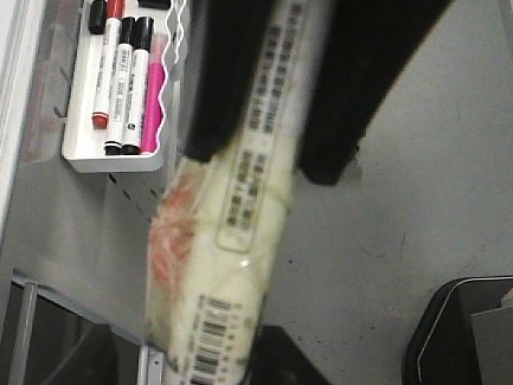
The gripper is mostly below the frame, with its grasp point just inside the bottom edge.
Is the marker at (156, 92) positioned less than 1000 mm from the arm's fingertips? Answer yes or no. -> Yes
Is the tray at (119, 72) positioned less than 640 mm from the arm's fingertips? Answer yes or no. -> Yes
